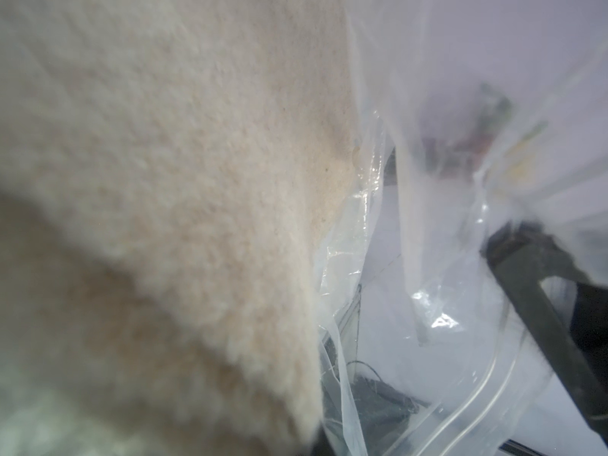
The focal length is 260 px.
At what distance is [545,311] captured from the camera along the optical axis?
0.114 m

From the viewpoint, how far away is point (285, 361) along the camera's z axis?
8.6 centimetres

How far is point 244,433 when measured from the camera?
0.283 feet

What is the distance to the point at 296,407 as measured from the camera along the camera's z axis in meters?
0.069

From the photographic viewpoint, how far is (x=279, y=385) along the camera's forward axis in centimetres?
7.4

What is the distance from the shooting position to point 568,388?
0.387 ft
